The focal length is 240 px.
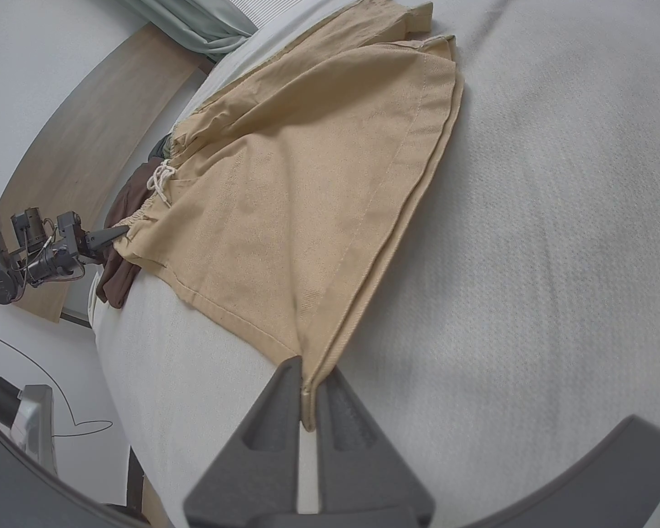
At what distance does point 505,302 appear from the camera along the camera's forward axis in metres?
0.08

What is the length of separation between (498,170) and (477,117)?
0.123ft

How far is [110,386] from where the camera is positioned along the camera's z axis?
0.871 feet

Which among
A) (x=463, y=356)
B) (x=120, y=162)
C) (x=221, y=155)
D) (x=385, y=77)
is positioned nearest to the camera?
(x=463, y=356)

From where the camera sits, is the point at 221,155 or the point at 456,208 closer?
the point at 456,208

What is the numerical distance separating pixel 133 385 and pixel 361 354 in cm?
29.6

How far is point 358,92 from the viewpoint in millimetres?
142

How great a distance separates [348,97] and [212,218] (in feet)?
0.50

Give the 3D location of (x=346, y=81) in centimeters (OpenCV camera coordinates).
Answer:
(1.5, -13.1, 14.1)

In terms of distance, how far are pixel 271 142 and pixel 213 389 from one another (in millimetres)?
205

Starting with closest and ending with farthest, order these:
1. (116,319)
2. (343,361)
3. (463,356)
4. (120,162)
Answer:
(463,356)
(343,361)
(116,319)
(120,162)

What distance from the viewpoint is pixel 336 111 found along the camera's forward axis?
0.516 ft

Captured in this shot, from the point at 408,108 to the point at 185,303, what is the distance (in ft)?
0.78

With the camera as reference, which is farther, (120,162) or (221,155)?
(120,162)

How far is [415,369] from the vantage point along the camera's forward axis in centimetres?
8.7

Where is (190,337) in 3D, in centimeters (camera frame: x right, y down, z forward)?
(-11.6, 6.5, 17.7)

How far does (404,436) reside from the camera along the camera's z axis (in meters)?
0.08

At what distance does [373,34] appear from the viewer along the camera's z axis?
0.443 ft

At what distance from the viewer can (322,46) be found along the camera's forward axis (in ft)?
0.51

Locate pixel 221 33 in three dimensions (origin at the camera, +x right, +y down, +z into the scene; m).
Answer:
(-0.528, -1.150, 0.767)

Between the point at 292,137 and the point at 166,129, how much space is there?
3.570 feet

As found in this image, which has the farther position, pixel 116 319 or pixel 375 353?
pixel 116 319

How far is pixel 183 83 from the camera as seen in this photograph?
832mm
